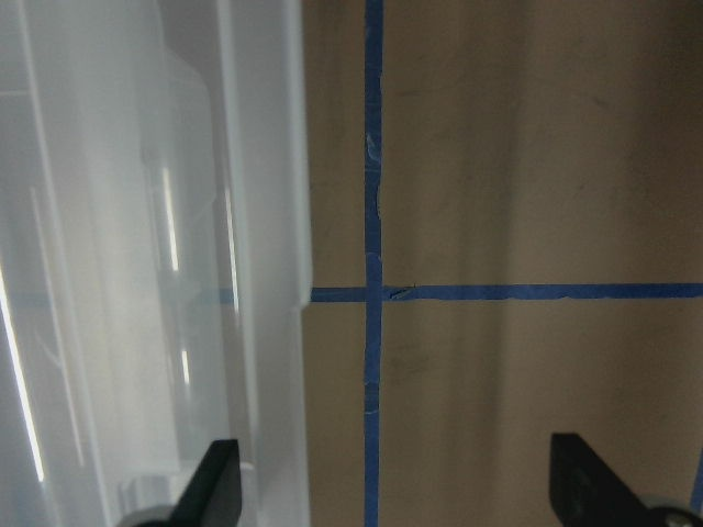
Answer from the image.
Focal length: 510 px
Question: What is the distance between pixel <364, 438> and pixel <604, 336>, measured point to point (centimetres)? Round it.
Answer: 17 cm.

Question: How far is pixel <604, 336> from where the picture was taken (centimetres)? Round it.
Answer: 33 cm.

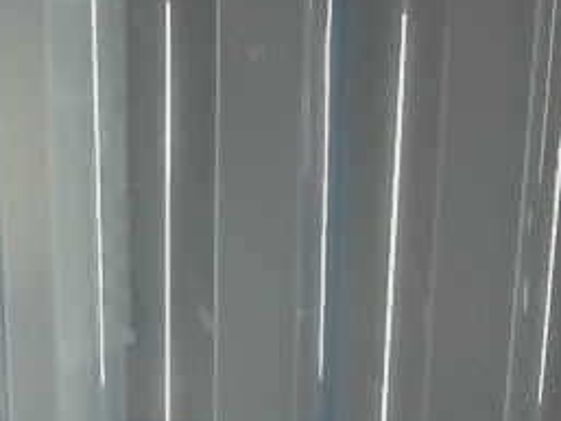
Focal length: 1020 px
Question: What is the distance between pixel <230, 326> and pixel <483, 380>, measured point to point (centimetres)? Round it.
Answer: 13 cm.

Question: How far is pixel <315, 400> from where the picture was taken (centimetres)? Round it.
Answer: 50 cm.

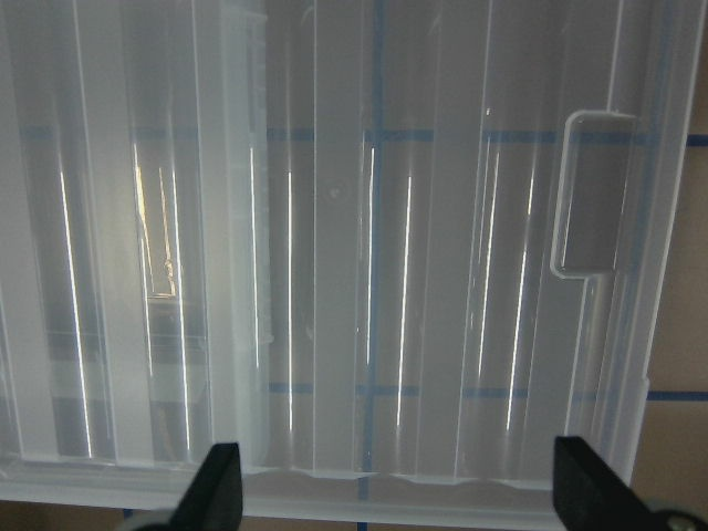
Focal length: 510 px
Question: What is the distance between pixel <531, 124> and pixel <612, 486>, measured point to point (centimetres)? Round it.
Answer: 37 cm.

Question: How far is pixel <393, 355> from where the picture was taken (centimetres)? Round it.
Answer: 49 cm.

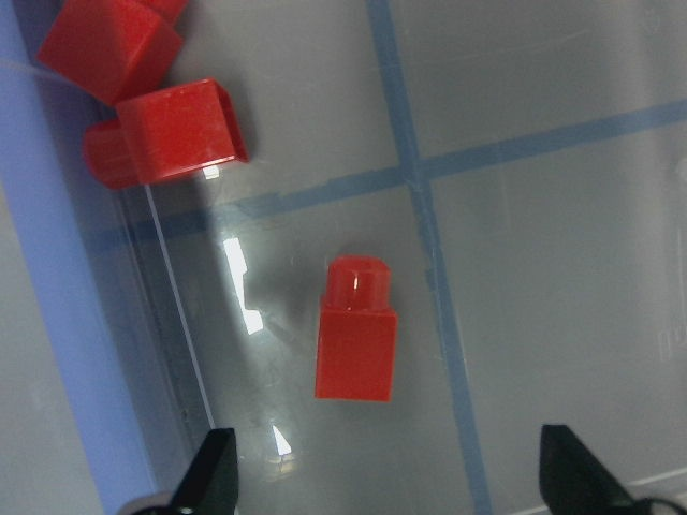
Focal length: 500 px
Question: What is the distance between pixel <536, 115> and pixel <59, 336>, measured point to point (centimetres)? Round it.
Answer: 21 cm.

Question: How far is pixel <59, 336> from where the picture was taken (centimetres)? Round it.
Answer: 16 cm.

